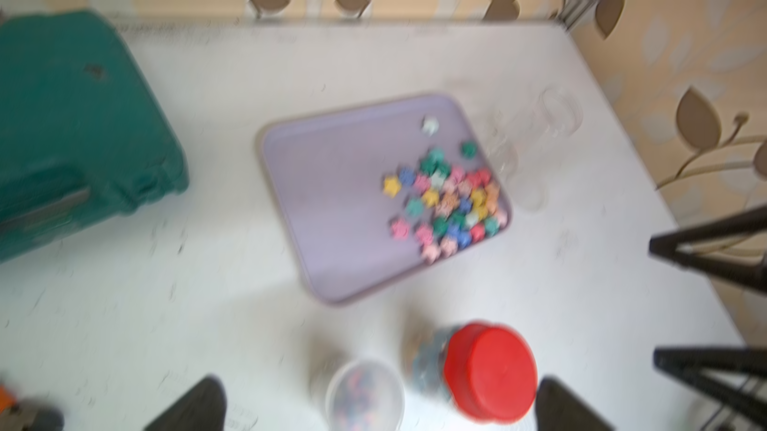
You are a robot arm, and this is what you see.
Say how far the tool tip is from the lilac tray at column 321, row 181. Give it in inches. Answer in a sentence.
The gap from the gripper tips to the lilac tray at column 321, row 181 is around 12.3 inches.
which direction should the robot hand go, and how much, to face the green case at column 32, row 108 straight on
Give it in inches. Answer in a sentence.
You point straight at the green case at column 32, row 108 after moving 11.7 inches left and 1.8 inches up.
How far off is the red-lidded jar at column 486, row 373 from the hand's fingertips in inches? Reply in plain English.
Distance from the fingertips to the red-lidded jar at column 486, row 373: 6.8 inches.
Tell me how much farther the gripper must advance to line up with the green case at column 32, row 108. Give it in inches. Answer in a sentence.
In the gripper's forward direction, the gap from the tips to the green case at column 32, row 108 measures 8.4 inches.
